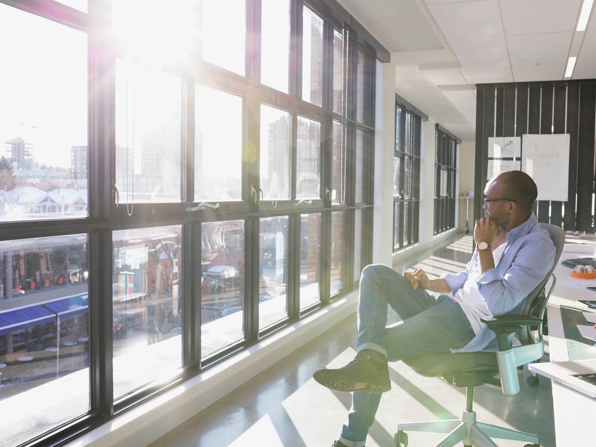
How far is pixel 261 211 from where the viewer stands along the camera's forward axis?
3.66 metres

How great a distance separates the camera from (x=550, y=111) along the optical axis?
748 cm

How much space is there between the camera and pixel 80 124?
217 centimetres

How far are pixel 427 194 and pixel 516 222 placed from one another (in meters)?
9.65

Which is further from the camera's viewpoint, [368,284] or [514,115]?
[514,115]

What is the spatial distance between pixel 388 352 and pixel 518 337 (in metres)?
0.57

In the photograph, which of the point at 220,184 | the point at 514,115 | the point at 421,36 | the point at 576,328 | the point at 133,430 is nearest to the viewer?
the point at 576,328

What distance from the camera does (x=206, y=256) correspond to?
10.2ft

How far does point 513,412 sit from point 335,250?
265 cm

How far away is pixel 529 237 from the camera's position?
2186 mm

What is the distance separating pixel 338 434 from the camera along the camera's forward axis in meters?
2.63

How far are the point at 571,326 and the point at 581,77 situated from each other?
6.35 m

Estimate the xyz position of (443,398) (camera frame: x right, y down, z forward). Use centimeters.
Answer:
(88, 105, 314)

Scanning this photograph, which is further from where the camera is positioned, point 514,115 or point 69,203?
point 514,115

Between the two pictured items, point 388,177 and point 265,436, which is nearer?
point 265,436

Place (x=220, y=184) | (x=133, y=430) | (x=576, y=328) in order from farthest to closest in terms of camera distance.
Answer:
1. (x=220, y=184)
2. (x=133, y=430)
3. (x=576, y=328)

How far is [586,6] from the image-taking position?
453cm

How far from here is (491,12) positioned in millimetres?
4758

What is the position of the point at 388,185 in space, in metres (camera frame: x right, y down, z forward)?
(1.11, -0.47, 6.39)

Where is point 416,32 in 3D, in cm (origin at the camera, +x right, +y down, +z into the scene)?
(124, -200, 543)

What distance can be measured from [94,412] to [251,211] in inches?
64.5

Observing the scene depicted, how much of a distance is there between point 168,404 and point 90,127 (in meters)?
1.39

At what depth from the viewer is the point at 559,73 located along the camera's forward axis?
6.97 meters
